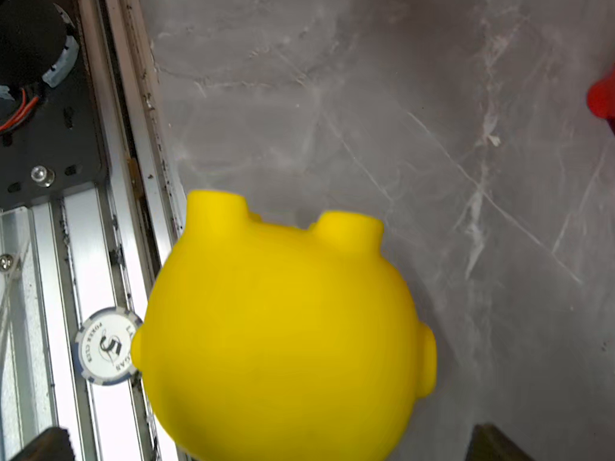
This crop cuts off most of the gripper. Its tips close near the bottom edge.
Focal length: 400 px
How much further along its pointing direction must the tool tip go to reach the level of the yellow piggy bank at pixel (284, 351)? 3.3 centimeters from the fingertips.
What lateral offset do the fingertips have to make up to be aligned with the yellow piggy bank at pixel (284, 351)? Approximately 0.4 centimeters right.
